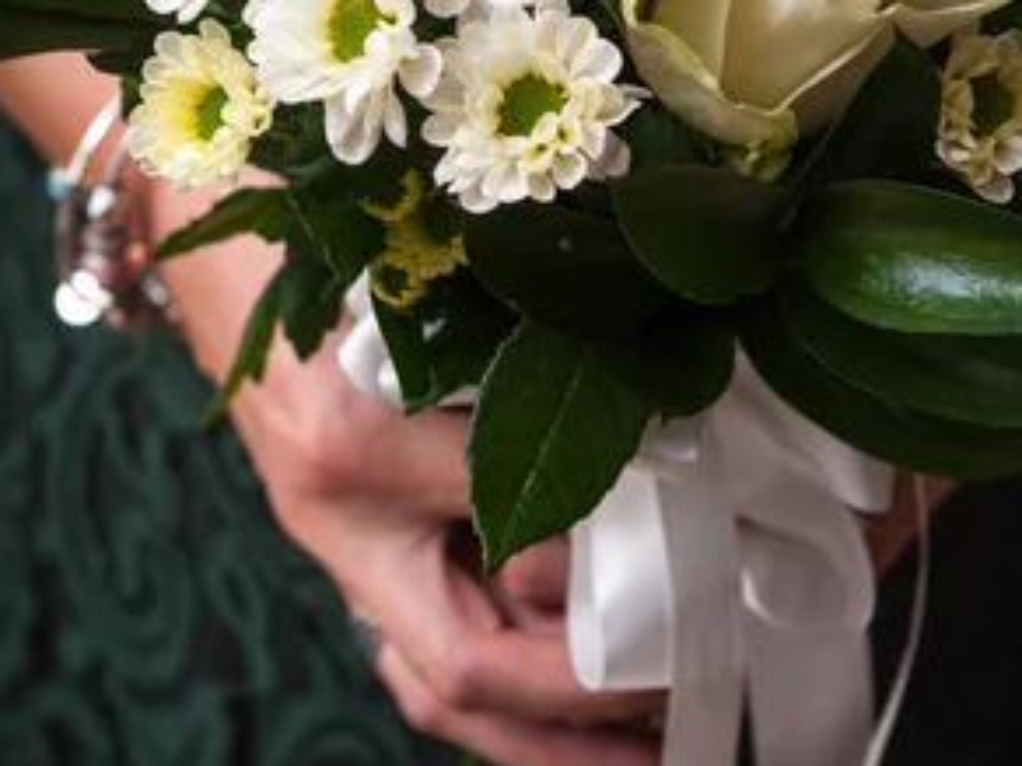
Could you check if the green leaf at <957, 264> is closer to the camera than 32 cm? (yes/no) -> no
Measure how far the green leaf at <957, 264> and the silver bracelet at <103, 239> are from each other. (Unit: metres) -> 0.329 m
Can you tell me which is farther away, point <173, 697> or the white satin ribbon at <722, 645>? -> point <173, 697>
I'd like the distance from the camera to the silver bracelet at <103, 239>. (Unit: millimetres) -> 981 mm
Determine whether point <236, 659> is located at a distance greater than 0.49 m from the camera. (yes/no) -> yes
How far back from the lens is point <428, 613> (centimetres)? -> 92.5 cm
